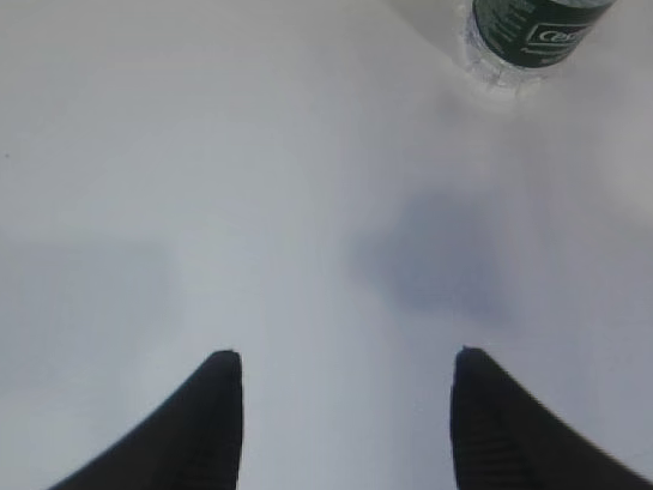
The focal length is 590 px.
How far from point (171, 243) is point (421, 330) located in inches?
5.35

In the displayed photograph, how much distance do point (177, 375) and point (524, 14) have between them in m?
0.238

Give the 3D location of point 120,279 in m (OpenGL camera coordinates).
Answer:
(-0.104, -0.017, -0.301)

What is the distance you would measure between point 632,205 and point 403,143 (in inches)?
5.11

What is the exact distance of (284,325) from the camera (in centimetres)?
30.0

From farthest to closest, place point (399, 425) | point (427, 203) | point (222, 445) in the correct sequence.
1. point (427, 203)
2. point (399, 425)
3. point (222, 445)

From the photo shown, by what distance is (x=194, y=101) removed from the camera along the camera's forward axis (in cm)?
32.3

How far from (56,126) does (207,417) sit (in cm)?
27.1

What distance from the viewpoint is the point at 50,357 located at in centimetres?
29.2

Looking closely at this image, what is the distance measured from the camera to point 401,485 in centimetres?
28.7

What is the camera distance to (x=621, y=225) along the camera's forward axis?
31.9 cm

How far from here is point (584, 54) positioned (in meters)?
0.341

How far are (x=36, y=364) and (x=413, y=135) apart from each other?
22.5cm

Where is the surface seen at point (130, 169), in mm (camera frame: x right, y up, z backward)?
(-103, 40, -313)

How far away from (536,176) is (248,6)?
7.40 inches

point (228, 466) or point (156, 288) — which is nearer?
point (228, 466)

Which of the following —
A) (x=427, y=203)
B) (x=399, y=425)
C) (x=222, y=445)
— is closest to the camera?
(x=222, y=445)

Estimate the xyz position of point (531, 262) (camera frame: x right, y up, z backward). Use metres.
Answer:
(0.109, -0.010, -0.313)

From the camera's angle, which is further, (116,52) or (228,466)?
(116,52)

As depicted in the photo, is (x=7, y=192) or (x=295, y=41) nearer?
(x=7, y=192)

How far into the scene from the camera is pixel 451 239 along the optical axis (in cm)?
31.3

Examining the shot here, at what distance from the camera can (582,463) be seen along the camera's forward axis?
0.078 meters

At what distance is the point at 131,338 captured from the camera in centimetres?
29.5
